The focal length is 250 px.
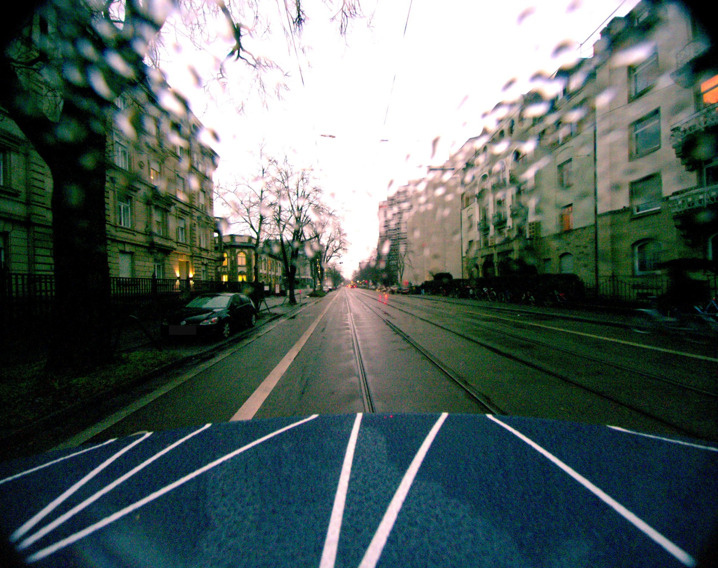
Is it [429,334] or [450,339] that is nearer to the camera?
[450,339]

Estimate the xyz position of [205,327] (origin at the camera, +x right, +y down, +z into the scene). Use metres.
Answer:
(-4.50, 1.18, 7.35)

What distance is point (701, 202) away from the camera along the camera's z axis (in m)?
11.9

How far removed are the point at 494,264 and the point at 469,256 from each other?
3.32 metres

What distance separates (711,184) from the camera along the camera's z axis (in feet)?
43.0

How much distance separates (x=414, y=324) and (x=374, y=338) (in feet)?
9.97

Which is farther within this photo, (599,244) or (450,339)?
(599,244)

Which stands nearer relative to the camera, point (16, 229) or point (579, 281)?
point (16, 229)

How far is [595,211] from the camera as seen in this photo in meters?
17.3

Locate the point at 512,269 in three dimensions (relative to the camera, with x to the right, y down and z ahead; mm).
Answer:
(11254, -1315, 18706)

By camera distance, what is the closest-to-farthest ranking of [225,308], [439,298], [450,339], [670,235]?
[450,339] → [225,308] → [670,235] → [439,298]

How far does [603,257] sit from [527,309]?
8.19 m

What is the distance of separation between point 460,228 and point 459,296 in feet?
71.2

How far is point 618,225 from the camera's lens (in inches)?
630

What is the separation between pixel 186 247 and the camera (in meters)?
23.4

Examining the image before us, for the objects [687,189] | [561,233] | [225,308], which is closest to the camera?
[225,308]

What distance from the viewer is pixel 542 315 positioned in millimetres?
11575

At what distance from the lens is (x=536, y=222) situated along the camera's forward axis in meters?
22.1

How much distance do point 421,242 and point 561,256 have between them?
45.5 metres

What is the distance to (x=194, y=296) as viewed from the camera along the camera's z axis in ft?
48.5

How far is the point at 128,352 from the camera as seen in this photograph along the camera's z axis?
6.74 metres

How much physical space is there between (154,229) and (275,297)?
55.2 feet

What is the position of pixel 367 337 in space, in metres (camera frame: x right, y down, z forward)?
(0.23, 1.60, 7.97)
